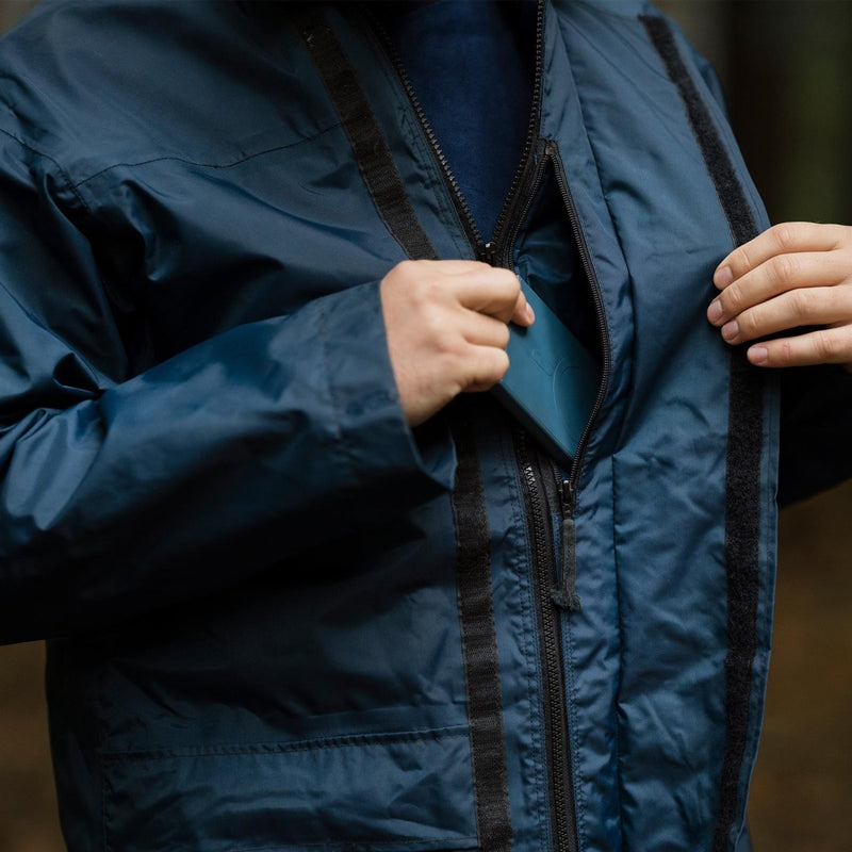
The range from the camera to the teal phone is 34.6 inches.
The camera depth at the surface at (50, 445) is 31.9 inches.
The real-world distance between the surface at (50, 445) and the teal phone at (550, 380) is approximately 10.5 inches.
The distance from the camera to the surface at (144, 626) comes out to 34.1 inches.
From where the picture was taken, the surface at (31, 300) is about 32.8 inches away.
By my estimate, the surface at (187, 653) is 33.9 inches from the camera.
